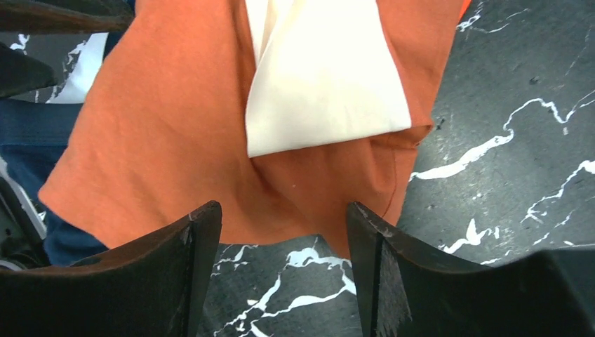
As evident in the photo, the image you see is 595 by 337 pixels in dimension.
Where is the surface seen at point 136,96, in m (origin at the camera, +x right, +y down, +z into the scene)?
(-0.080, -0.037, 0.150)

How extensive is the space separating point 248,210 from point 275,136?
0.173 feet

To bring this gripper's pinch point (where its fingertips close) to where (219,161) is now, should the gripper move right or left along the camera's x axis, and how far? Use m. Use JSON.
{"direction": "left", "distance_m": 0.032}

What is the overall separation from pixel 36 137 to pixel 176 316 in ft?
0.545

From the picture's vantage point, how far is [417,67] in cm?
14.0

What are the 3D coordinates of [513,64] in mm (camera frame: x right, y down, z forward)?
(101, -51, 142)

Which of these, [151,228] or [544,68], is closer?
[544,68]

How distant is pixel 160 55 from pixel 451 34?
13.6 cm

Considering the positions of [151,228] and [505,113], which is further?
[151,228]

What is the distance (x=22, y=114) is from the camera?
7.33 inches

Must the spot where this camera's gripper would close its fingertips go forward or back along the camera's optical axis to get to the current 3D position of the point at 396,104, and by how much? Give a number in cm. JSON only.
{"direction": "back", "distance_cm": 1.9}

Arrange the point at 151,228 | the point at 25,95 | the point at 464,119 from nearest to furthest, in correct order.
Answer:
the point at 464,119 < the point at 151,228 < the point at 25,95

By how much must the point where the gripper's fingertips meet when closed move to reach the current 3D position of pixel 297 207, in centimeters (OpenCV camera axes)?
(0.8, 0.1, 0.9)

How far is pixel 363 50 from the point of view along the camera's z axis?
0.130 m

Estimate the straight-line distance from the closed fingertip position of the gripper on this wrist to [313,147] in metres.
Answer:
0.033

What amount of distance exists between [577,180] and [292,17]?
0.494ft

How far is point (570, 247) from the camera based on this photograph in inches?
5.70

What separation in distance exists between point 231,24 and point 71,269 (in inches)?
4.56

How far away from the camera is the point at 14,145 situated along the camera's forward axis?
180mm

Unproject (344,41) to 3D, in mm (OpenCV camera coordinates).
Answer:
(20, -56, 129)

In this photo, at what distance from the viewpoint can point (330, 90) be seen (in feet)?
0.430

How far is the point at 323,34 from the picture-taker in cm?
12.8

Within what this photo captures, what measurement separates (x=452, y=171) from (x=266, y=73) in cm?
10.5

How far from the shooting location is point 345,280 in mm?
180

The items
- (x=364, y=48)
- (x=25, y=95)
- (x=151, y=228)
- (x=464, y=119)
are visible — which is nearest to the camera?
(x=364, y=48)

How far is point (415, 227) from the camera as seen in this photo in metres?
0.165
